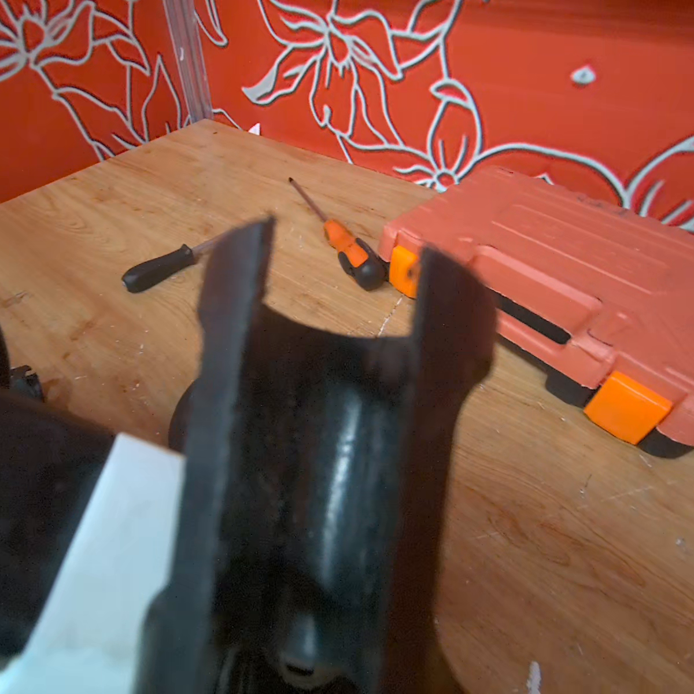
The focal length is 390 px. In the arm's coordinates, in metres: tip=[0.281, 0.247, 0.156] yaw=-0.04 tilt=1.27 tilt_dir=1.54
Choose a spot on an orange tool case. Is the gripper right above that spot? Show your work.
Orange tool case: pixel (645, 309)
Where the gripper would land: (321, 668)
Gap right in the image ≈ 0.235 m
Gap up in the image ≈ 0.183 m
Image right, in the arm's axes = (cos(yaw), sin(yaw)) = (cos(-0.04), sin(-0.04)) = (0.999, -0.040)
Image up, in the arm's axes = (-sin(yaw), cos(yaw)) = (0.040, 0.999)
Move = gap right × image right + gap up × image up = 0.235 × (0.999, -0.040) + 0.183 × (0.040, 0.999) = (0.242, 0.173) m
Goal = tip + move = (0.281, 0.247) + (0.242, 0.173) = (0.523, 0.420) m
Length of the move = √(0.242² + 0.173²) = 0.297 m
Lined up (within 0.02 m)? 0.297 ≥ 0.02, so no
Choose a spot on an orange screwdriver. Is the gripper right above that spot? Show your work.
Orange screwdriver: pixel (360, 261)
Where the gripper would land: (321, 668)
Gap right in the image ≈ 0.040 m
Gap up in the image ≈ 0.283 m
Image right, in the arm's axes = (cos(yaw), sin(yaw)) = (cos(-0.04), sin(-0.04)) = (0.999, -0.040)
Image up, in the arm's axes = (-sin(yaw), cos(yaw)) = (0.040, 0.999)
Move = gap right × image right + gap up × image up = 0.040 × (0.999, -0.040) + 0.283 × (0.040, 0.999) = (0.051, 0.281) m
Goal = tip + move = (0.281, 0.247) + (0.051, 0.281) = (0.332, 0.528) m
Length of the move = √(0.051² + 0.281²) = 0.286 m
Lined up (within 0.02 m)? 0.286 ≥ 0.02, so no
